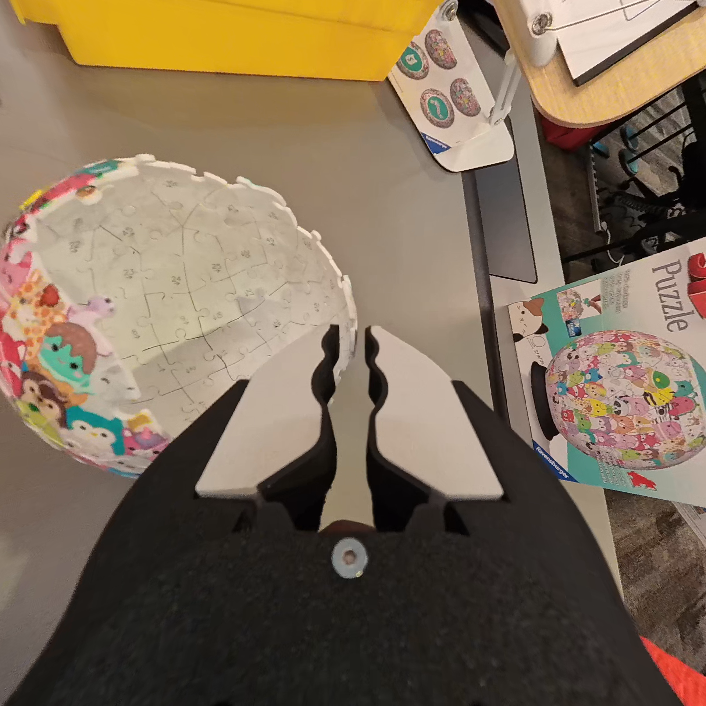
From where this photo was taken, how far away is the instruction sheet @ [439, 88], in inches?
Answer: 13
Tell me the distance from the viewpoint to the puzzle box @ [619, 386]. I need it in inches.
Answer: 10
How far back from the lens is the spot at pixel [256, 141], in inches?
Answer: 9
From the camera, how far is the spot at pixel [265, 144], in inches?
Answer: 9
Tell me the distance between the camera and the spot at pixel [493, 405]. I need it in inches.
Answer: 12
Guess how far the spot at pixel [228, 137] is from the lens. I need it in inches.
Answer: 9
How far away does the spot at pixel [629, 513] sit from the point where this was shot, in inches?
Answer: 62
